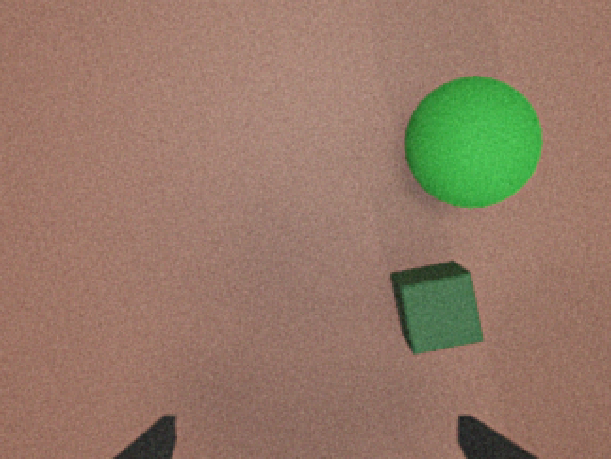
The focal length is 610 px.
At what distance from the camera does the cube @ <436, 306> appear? 21cm
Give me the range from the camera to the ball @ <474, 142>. 18cm
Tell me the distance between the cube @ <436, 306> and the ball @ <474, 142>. 6cm
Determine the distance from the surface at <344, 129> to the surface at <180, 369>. 11cm
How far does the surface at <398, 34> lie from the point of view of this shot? 22cm
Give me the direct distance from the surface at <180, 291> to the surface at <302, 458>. 8cm
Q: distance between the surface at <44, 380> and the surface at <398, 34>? 19cm
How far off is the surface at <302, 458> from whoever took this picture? 24cm
